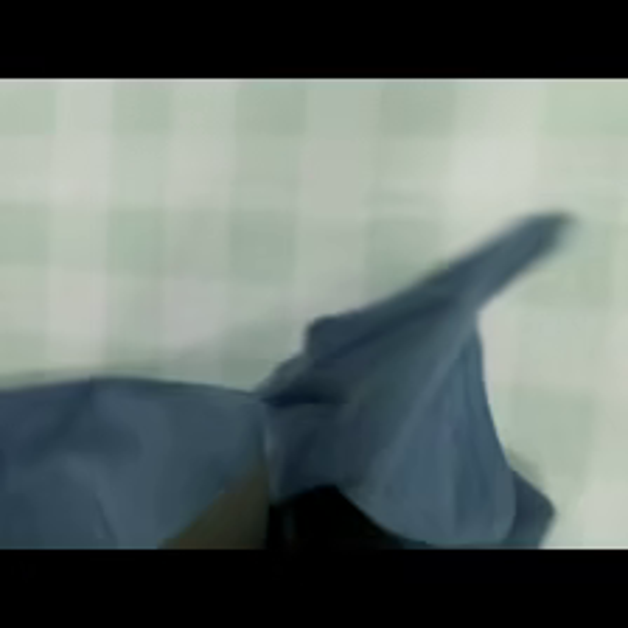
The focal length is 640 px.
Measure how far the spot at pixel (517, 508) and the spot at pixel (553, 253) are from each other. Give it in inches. 5.2 inches or so.
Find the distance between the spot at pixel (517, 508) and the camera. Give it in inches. I'd say 13.1 inches.
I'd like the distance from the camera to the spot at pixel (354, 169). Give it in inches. Looks like 13.8 inches.
